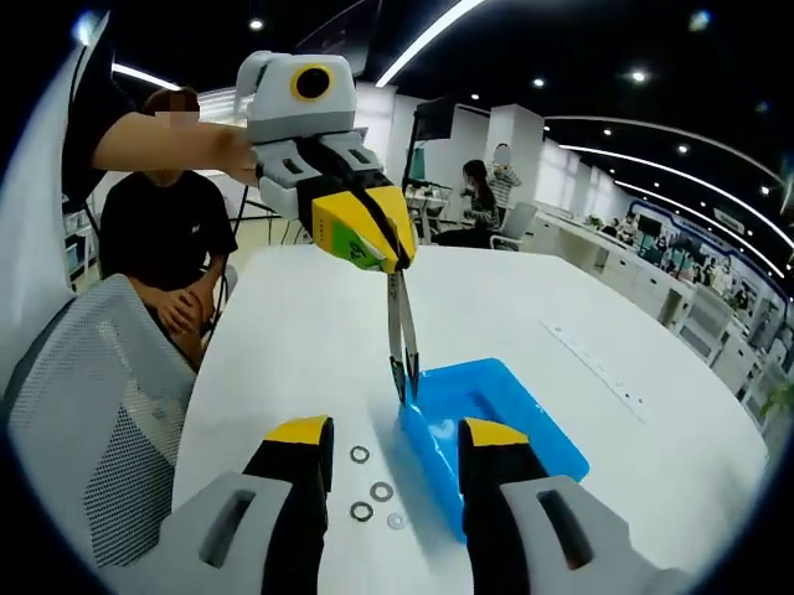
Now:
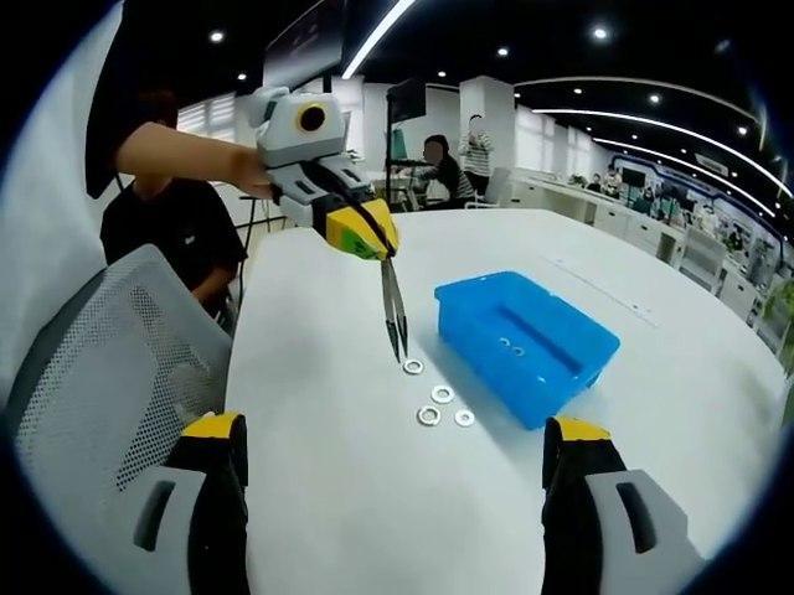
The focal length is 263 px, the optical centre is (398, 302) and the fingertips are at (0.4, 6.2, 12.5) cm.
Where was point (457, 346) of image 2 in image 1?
[412, 439]
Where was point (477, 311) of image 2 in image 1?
[445, 400]
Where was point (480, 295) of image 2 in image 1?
[454, 383]
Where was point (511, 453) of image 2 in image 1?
[436, 565]
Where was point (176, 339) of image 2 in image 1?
[140, 375]
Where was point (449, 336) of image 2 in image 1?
[407, 426]
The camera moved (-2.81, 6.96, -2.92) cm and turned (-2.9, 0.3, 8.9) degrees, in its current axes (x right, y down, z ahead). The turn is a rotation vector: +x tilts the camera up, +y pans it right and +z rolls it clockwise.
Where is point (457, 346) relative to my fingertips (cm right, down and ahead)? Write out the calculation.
Match in image 1: (412, 439)
Lens distortion: too large to triangulate
Depth by eye: about 25.5 cm
Right of the camera: about 5.9 cm
Down from the camera: about 4.4 cm
Offset = (right, down, depth) - fingertips = (5.9, 4.4, 25.5) - (0.4, 6.2, 12.5) = (5.5, -1.8, 13.0) cm
Between the fingers? no
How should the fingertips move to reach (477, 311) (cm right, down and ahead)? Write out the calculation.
Match in image 1: (445, 400)
Lens distortion: small
Corrected for the turn = (445, 400) rotated by (2.9, -0.3, -8.9) degrees = (456, 377)
Shift in y = 377 - 311 = 66 px
Pixels from centre = 377 - 302 = 75 px
Depth = (focal length * move down - pixels from centre * move ahead) / shift = (263 * 6.96 - 75 * (-2.92)) / 66 = (1830.48 - (-219)) / 66 = 2049.48 / 66 = 31.1 cm
Right of the camera: about 9.6 cm
Down from the camera: about 1.1 cm
Offset = (right, down, depth) - fingertips = (9.6, 1.1, 31.1) - (0.4, 6.2, 12.5) = (9.2, -5.1, 18.6) cm
Between the fingers? no
